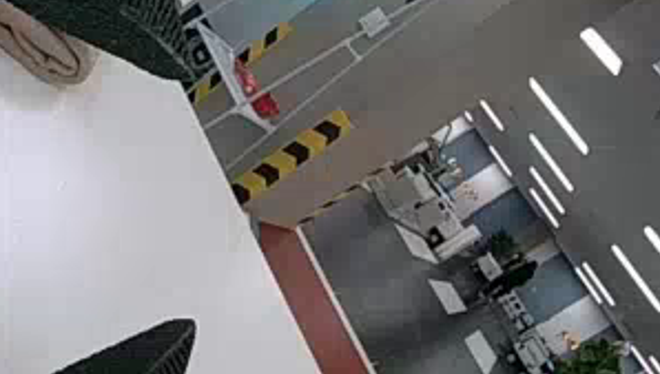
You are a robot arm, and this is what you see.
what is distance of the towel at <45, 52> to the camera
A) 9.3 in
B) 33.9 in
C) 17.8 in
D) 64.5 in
C
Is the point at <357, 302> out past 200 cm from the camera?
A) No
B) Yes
B
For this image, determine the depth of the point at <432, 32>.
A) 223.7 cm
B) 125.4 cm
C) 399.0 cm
A
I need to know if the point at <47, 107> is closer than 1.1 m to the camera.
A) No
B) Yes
B
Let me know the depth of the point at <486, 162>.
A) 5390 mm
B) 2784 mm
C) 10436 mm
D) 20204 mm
C
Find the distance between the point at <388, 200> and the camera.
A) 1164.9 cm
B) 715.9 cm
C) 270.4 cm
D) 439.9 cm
B
